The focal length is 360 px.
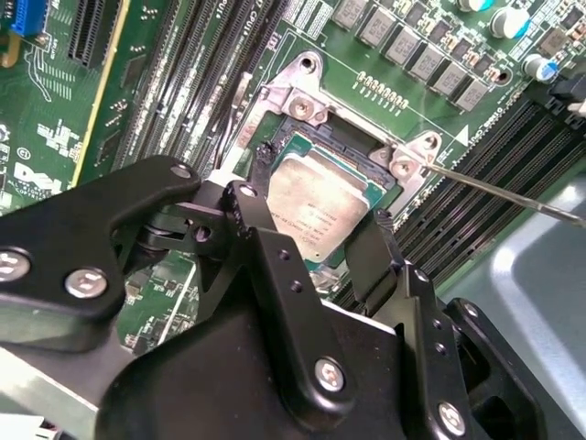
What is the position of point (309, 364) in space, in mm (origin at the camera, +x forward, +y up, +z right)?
(62, -25, 3)

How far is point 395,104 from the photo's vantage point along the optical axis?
133 mm

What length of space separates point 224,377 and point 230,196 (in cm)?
5.9

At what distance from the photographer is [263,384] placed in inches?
2.47

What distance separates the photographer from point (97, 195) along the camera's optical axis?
3.19 inches

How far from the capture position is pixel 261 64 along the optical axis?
0.126 m

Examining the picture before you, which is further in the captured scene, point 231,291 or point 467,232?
point 467,232

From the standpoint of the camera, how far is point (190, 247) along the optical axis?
10.8 centimetres

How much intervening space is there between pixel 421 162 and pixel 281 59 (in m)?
0.065

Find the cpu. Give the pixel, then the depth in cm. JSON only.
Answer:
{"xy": [320, 204], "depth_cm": 14.2}

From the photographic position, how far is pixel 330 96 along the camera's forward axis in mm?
132

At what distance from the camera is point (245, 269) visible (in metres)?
0.088

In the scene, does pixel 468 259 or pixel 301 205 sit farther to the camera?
pixel 468 259

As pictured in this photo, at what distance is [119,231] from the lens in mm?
87

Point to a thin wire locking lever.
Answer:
[513, 192]

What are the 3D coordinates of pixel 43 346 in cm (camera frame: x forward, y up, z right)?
(5.8, -2.1, -4.0)

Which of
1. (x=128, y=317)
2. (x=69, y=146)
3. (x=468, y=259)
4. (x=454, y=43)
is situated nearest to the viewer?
(x=454, y=43)

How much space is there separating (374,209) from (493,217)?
0.180ft

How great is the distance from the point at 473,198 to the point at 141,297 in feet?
0.557
